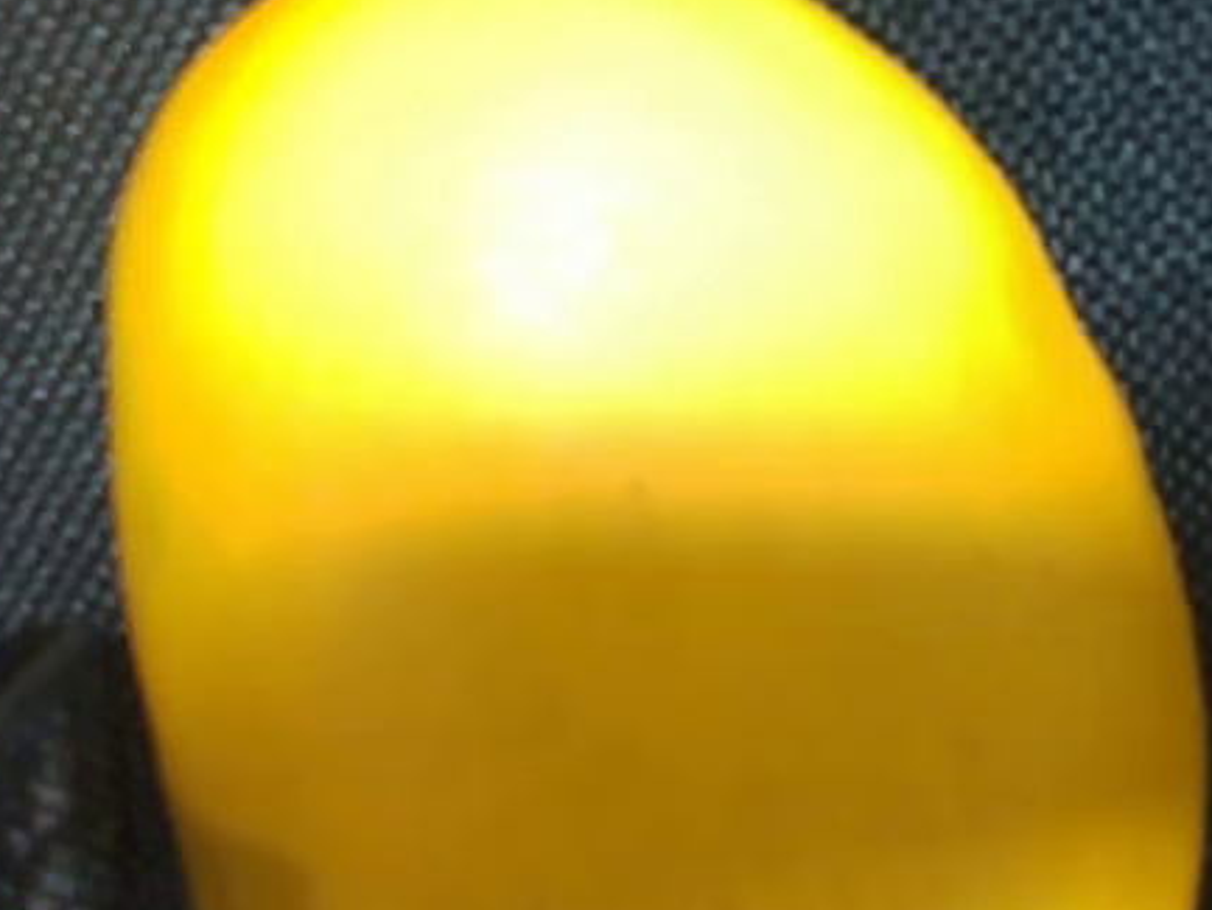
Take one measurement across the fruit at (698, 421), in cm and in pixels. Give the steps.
Actual span ≈ 5.4 cm
Endpoints: (113, 421), (1129, 421)
Span in pixels = 1129 − 113 = 1016 px
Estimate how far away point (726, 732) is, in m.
0.082
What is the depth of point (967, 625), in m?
0.085
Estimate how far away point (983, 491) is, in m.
0.085
